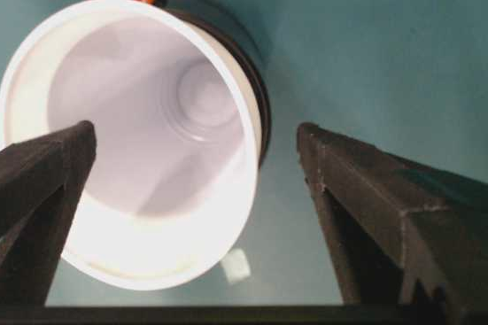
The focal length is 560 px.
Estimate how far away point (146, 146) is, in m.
0.212
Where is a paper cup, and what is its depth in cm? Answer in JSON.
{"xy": [143, 140], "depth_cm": 21.2}
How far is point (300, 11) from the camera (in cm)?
22.2
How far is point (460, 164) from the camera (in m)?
0.241
